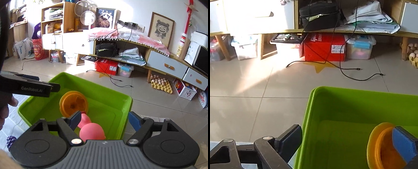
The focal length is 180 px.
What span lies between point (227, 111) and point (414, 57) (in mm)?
1096

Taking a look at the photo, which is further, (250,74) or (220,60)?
(220,60)

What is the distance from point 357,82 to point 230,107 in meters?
0.63

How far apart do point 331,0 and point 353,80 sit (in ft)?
1.42

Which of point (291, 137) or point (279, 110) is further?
point (279, 110)

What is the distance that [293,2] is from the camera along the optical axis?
828 millimetres

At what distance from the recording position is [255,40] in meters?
1.01

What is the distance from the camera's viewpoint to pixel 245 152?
0.306 feet

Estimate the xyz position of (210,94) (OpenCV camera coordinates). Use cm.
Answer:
(-56.2, 4.8, 86.6)

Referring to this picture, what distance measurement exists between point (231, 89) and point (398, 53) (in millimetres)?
1028

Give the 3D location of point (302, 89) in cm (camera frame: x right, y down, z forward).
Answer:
(-5.6, 2.2, 87.9)

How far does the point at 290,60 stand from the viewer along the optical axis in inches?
41.38

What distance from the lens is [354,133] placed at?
26.8 cm

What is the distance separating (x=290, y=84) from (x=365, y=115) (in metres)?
0.67

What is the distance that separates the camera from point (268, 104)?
809mm

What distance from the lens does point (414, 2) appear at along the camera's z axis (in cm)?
77.4

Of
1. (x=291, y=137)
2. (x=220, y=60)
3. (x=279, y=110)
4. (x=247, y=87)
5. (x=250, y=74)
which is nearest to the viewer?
(x=291, y=137)

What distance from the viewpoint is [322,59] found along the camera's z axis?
1023mm

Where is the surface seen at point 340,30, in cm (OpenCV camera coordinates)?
(13.0, -27.4, 89.8)

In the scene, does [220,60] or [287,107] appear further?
[220,60]

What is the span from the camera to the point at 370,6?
86.8 centimetres

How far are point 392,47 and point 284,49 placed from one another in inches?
28.38

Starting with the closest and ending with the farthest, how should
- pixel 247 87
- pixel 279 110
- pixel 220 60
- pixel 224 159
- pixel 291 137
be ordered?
pixel 224 159, pixel 291 137, pixel 279 110, pixel 247 87, pixel 220 60
